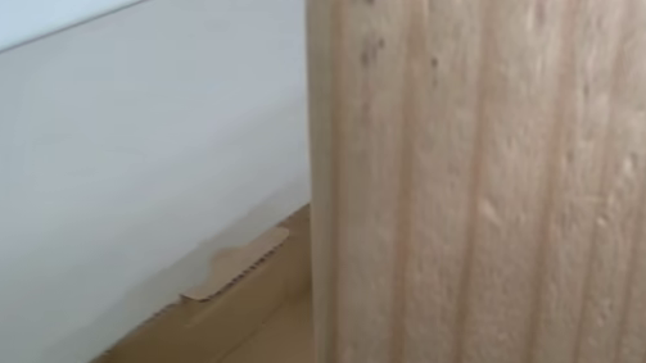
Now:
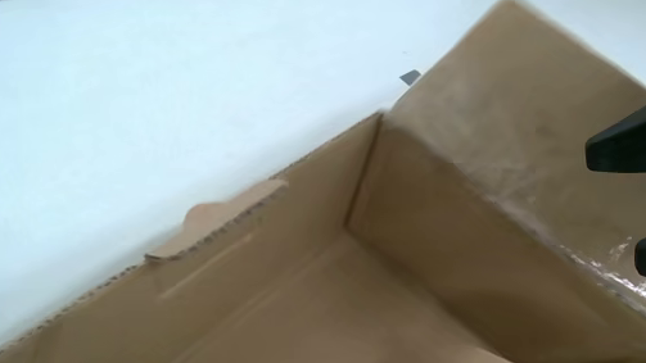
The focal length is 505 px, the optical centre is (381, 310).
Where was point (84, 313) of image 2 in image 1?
[135, 344]
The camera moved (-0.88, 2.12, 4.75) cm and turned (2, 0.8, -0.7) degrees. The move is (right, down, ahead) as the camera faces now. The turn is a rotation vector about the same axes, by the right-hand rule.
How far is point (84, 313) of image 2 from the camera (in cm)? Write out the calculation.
Match in image 1: (135, 344)
Lens distortion: small
Corrected for the turn = (135, 344) rotated by (-2, -0.8, 0.7) degrees = (125, 359)
Disparity in y = 359 − 313 = 46 px
Pixels from centre = 359 − 310 = 49 px
Depth = (focal length × move down − pixels from centre × move ahead) ÷ disparity = (505 × 2.12 − 49 × 4.75) ÷ 46 = (1070.6 − 232.75) ÷ 46 = 837.85 ÷ 46 = 18.2 cm
